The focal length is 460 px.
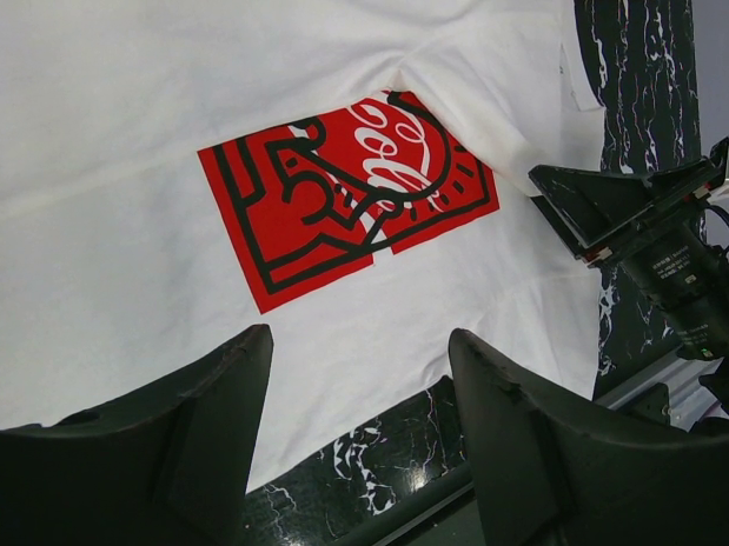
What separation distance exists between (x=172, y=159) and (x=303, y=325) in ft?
0.49

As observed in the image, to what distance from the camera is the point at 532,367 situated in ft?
1.58

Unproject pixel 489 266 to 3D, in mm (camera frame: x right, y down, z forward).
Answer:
(121, -6, 445)

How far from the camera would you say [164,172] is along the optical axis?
0.973ft

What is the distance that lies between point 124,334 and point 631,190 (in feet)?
1.24

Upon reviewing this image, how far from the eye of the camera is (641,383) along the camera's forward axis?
1.949 ft

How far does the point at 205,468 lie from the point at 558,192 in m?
0.35

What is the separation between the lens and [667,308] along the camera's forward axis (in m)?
0.37

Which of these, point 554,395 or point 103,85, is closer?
point 554,395

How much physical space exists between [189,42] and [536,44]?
0.34 meters

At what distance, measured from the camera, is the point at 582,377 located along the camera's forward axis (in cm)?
51.2

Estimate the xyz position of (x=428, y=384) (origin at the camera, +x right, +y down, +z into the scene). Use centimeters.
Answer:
(5.7, 10.0, 41.3)

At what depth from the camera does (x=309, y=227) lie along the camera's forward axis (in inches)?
13.77

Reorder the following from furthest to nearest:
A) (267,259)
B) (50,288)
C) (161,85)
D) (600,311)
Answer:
(600,311) → (267,259) → (161,85) → (50,288)

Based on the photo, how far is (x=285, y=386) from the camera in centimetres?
34.9

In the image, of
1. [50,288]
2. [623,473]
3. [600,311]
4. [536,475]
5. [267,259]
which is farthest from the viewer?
[600,311]

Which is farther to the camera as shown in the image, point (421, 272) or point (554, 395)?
point (421, 272)

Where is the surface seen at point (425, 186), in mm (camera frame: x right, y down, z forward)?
(53, -75, 401)

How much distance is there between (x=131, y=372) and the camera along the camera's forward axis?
29.5 cm

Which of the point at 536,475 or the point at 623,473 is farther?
the point at 536,475

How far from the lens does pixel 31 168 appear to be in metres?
0.26

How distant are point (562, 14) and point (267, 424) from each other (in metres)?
0.49

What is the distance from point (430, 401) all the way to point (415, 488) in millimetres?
82
